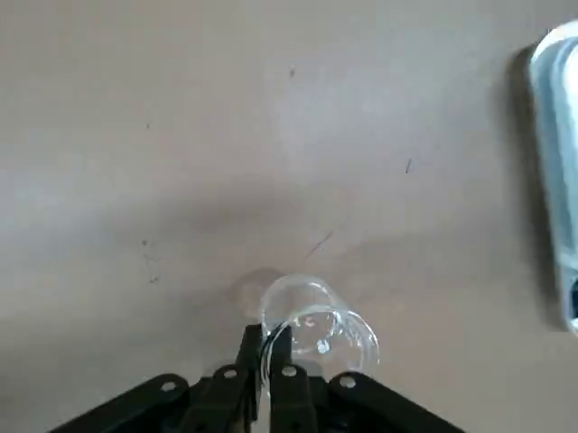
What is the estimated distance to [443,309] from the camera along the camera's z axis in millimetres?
255

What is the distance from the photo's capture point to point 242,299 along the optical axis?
0.841ft

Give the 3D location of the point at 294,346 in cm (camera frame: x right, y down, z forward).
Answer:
(0.3, 8.4, 22.7)

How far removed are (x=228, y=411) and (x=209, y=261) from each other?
174 mm

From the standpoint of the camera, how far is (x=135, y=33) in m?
0.228

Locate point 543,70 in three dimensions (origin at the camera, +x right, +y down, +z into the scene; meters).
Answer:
(0.148, -0.086, 0.203)

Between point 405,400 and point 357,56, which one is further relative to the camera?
point 357,56

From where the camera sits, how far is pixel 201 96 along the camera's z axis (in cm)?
23.4

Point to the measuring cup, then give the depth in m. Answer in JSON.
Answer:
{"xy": [348, 338], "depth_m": 0.234}

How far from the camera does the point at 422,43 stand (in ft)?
0.742

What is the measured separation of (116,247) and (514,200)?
28.3cm

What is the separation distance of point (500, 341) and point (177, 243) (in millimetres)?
248

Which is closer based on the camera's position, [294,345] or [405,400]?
[405,400]

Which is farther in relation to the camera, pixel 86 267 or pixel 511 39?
pixel 86 267

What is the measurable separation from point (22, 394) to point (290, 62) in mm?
321

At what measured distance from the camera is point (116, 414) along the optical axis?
9.0 cm

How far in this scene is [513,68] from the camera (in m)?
0.227

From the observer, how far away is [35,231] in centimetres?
25.1
